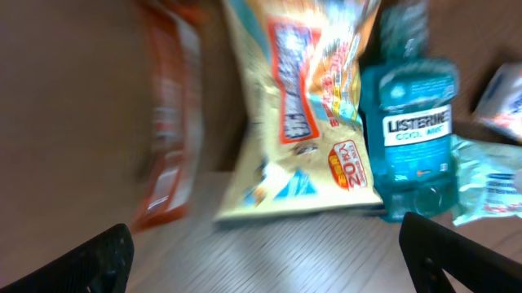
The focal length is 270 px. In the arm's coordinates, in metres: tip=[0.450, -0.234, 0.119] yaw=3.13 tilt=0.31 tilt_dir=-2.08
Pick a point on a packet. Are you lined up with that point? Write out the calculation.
Packet: pixel (488, 161)
Where the gripper would land: (239, 175)
Gap right in the picture ~ 0.212 m
Gap up in the picture ~ 0.001 m
Picture right, in the arm's axes = (cos(yaw), sin(yaw)) = (cos(3.13), sin(3.13)) = (-1.000, 0.012)
Picture up, in the arm's axes = (-sin(yaw), cos(yaw)) = (-0.012, -1.000)
Move = gap right * picture right + gap up * picture up = 0.212 * (-1.000, 0.012) + 0.001 * (-0.012, -1.000) = (-0.212, 0.002) m
New position = tip + move = (0.450, -0.234) + (-0.212, 0.002) = (0.238, -0.232) m
Distance to move = sqrt((-0.212)**2 + 0.002**2) = 0.212 m
Lined up (within 0.02 m)? 0.212 >= 0.02, so no
